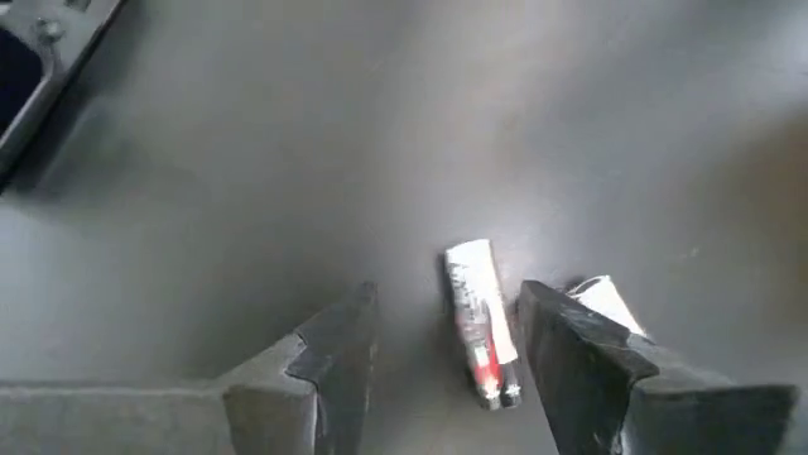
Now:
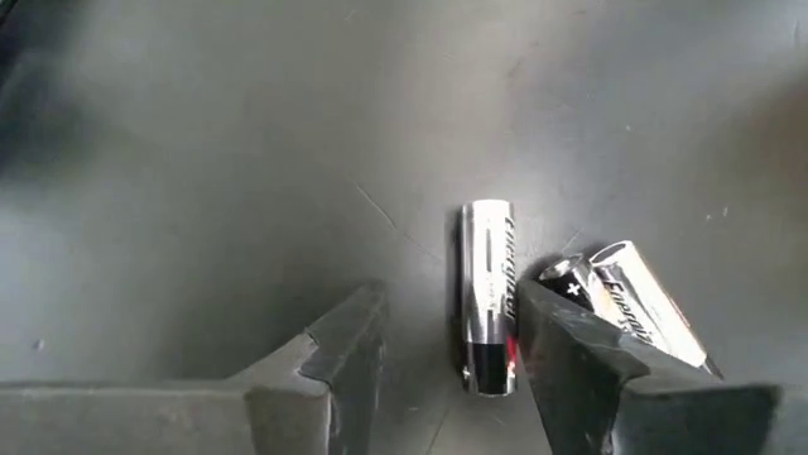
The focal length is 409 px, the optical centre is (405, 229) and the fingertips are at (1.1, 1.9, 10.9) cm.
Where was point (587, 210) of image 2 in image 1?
[569, 247]
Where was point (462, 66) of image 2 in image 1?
[465, 116]
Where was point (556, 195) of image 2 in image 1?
[541, 232]
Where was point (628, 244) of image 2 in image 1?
[604, 279]
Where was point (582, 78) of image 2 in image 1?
[573, 127]
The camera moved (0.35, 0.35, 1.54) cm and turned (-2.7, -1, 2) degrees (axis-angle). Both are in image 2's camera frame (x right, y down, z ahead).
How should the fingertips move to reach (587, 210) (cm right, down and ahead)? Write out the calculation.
Same point in image 1: (569, 247)
Lens distortion: small
With the camera's turn undone = (569, 247) rotated by (2.7, 1, -2) degrees = (577, 222)
Parallax in y = 222 - 210 = 12 px
Pixels from centre = 222 - 229 = -7 px
Depth = (focal length * move down - pixels from centre * move ahead) / parallax = (409 * 0.35 - (-7) * 1.54) / 12 = (143.15 - (-10.78)) / 12 = 153.93 / 12 = 12.8 cm
Right of the camera = (x - centre x) * depth / focal length = (587 - 405) * 12.8 / 409 = 5.7 cm
Down from the camera = (y - centre y) * depth / focal length = (210 - 229) * 12.8 / 409 = -0.6 cm
Offset = (right, down, depth) - fingertips = (5.7, -0.6, 12.8) - (1.1, 1.9, 10.9) = (4.6, -2.5, 1.9) cm
Would the fingertips close on that exact spot? no
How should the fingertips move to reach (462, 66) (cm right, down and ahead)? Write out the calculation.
Same point in image 1: (465, 116)
Lens distortion: small
With the camera's turn undone = (465, 116) rotated by (2.7, 1, -2) degrees = (469, 92)
Parallax in y = 92 - 66 = 26 px
Pixels from centre = 92 - 229 = -137 px
Depth = (focal length * move down - pixels from centre * move ahead) / parallax = (409 * 0.35 - (-137) * 1.54) / 26 = (143.15 - (-210.98)) / 26 = 354.13 / 26 = 13.6 cm
Right of the camera = (x - centre x) * depth / focal length = (462 - 405) * 13.6 / 409 = 1.9 cm
Down from the camera = (y - centre y) * depth / focal length = (66 - 229) * 13.6 / 409 = -5.4 cm
Offset = (right, down, depth) - fingertips = (1.9, -5.4, 13.6) - (1.1, 1.9, 10.9) = (0.8, -7.3, 2.7) cm
Would the fingertips close on that exact spot? no
